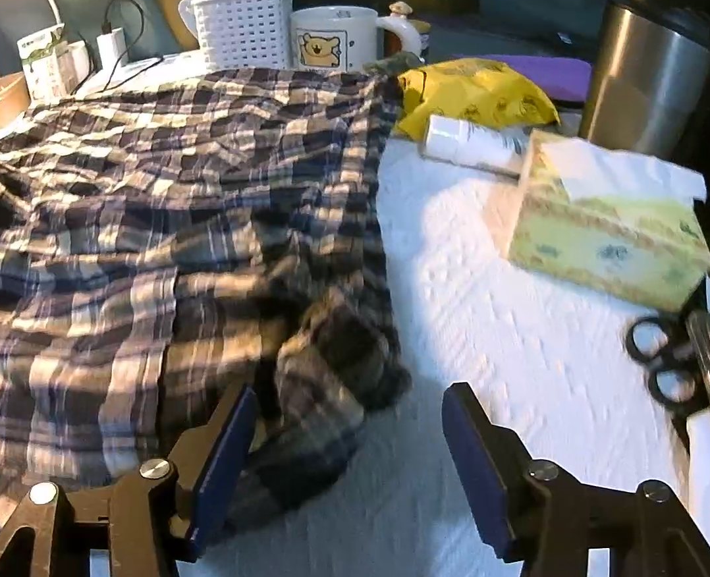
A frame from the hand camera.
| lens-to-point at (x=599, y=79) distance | 22.2 cm. |
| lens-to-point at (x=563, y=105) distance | 36.0 cm. |
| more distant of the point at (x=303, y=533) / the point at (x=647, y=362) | The point at (x=647, y=362). |
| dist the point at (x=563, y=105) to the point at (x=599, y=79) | 15.4 cm. |
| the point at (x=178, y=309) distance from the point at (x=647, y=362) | 23.6 cm. |
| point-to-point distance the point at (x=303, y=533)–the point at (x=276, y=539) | 1.1 cm. |
